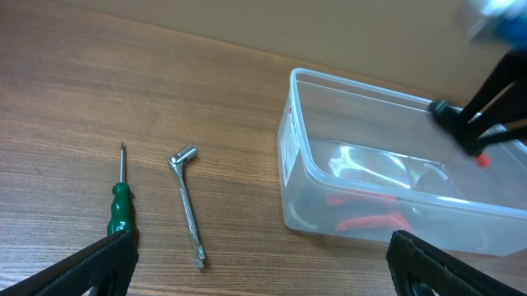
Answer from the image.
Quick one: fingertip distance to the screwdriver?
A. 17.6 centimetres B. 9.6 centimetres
A
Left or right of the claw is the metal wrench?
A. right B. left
B
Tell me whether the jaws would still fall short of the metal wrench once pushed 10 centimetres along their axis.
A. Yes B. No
A
